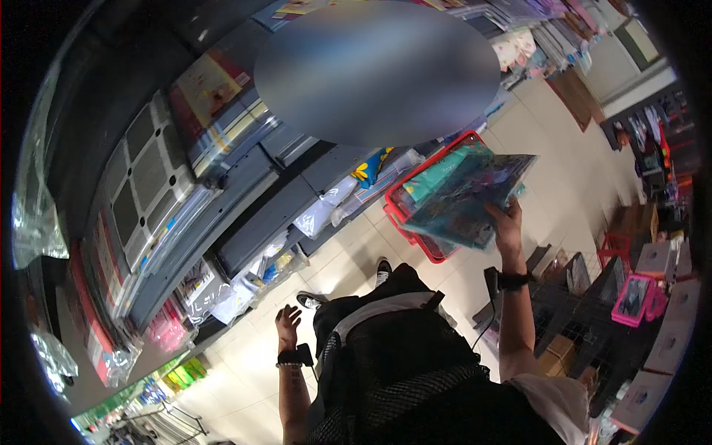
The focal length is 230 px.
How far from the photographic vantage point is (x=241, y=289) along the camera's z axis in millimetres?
971

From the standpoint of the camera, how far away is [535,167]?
143.1cm

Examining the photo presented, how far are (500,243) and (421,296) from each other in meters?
0.233

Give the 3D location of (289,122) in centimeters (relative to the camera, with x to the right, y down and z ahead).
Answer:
(-11.6, -16.8, 33.9)

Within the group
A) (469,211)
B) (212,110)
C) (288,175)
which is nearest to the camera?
(212,110)

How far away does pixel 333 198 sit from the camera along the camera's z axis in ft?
3.030

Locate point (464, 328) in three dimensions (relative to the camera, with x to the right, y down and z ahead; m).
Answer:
(0.654, 0.661, 1.222)

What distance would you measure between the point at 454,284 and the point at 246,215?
1.353 m

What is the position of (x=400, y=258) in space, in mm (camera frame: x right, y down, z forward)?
(255, 221, 1435)

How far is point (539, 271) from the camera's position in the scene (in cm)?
114.7

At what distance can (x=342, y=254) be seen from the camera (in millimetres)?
1485

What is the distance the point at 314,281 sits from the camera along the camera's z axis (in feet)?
4.876

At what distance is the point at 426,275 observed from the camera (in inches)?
54.27

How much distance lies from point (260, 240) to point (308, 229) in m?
0.277

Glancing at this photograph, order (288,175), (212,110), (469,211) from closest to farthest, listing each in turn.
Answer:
(212,110) → (469,211) → (288,175)

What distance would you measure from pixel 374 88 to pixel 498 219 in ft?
1.162

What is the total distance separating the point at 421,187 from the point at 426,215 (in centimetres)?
17.9

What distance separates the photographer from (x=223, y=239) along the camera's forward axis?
63.4cm

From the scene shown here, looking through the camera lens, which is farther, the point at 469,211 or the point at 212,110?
the point at 469,211

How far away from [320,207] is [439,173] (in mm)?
483

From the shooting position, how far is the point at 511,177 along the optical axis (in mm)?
475
